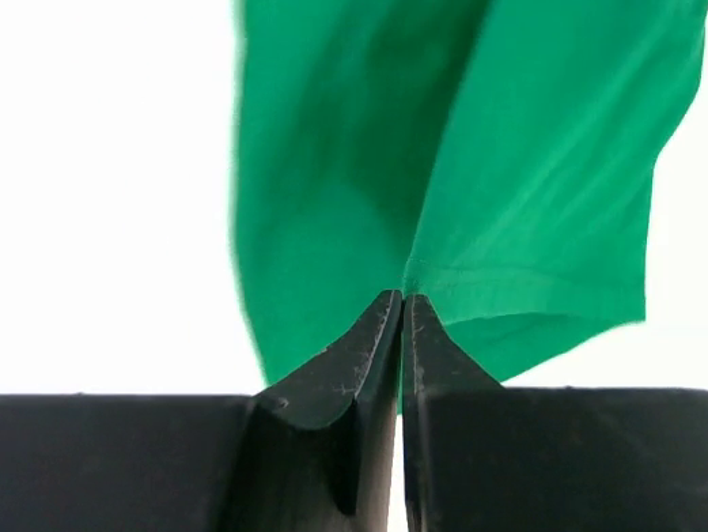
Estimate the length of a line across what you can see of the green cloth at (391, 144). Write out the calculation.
Physical span ≈ 23.2 cm
Opposite edges: (237, 144), (663, 144)
Span in pixels = 663 − 237 = 426 px
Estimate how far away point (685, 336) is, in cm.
33.9
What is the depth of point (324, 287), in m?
0.270
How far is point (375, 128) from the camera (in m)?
0.253
